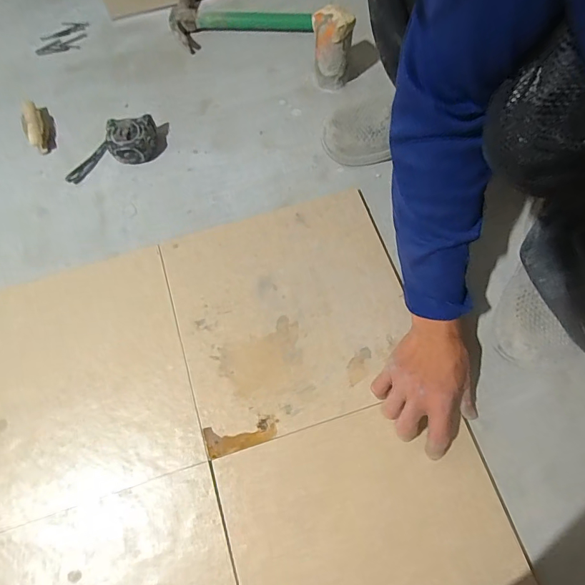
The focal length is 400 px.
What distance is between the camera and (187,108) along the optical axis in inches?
26.39

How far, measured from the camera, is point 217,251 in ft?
1.824

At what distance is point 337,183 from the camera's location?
61.1cm

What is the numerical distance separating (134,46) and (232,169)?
1.024 ft

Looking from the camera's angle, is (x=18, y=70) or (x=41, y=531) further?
(x=18, y=70)

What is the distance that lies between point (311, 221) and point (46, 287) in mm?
373

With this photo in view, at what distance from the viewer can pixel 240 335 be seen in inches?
20.37

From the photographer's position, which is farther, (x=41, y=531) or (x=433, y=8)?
(x=41, y=531)

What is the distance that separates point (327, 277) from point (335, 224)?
0.081 metres

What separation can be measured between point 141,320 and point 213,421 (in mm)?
166

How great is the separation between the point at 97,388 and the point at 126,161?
344mm

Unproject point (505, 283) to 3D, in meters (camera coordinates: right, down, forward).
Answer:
(0.292, -0.012, 0.550)

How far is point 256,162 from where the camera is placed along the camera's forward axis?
629mm

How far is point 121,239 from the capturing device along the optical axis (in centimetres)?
58.8

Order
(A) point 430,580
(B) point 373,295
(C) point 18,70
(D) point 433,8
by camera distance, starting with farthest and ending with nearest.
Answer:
1. (C) point 18,70
2. (B) point 373,295
3. (A) point 430,580
4. (D) point 433,8

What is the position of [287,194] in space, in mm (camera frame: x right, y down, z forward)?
(-8, -149, 606)

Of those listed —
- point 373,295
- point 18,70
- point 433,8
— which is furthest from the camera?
point 18,70

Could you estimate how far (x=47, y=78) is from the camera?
692 mm

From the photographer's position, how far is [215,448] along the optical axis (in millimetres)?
473

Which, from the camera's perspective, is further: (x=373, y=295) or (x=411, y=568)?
(x=373, y=295)

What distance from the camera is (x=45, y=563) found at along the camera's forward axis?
436 millimetres

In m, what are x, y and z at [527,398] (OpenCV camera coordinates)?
(0.290, 0.131, 0.495)

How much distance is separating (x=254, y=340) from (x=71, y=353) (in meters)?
0.233
